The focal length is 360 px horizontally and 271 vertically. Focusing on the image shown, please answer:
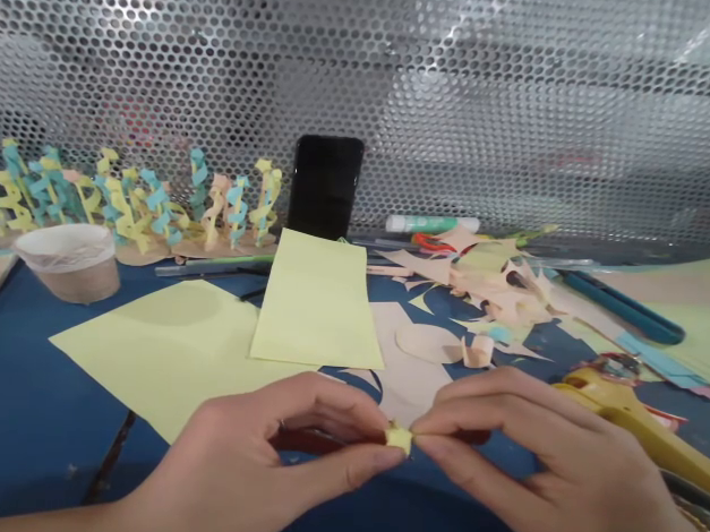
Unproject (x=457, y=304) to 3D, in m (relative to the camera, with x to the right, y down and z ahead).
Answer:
(0.102, 0.054, 0.393)

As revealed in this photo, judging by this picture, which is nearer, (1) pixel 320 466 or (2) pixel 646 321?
(1) pixel 320 466

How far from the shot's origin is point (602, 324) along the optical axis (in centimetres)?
39.9

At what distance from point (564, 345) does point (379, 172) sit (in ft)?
1.012

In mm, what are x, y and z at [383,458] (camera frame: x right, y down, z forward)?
(12, 107, 146)

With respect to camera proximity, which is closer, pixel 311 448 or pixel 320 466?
pixel 320 466

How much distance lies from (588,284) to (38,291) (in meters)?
0.582

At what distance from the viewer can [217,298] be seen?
321 mm

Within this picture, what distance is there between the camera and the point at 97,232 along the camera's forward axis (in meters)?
0.274

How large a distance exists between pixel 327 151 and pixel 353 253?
15.5cm

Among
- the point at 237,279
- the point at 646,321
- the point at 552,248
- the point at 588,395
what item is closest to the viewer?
the point at 588,395

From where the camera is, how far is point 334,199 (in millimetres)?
446

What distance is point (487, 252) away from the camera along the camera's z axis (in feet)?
1.522

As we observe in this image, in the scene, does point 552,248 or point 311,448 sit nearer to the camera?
point 311,448

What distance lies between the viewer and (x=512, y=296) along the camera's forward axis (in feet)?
1.279

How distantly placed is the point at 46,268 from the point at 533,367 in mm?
407

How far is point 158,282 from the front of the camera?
1.086 feet

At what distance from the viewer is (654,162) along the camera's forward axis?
20.64 inches

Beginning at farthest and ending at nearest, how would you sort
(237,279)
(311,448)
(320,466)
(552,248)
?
(552,248), (237,279), (311,448), (320,466)

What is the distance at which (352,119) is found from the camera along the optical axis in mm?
408

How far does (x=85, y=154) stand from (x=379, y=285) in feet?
1.288

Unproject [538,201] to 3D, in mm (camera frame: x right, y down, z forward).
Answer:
(229, -108, 526)

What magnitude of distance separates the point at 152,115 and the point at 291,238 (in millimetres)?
234
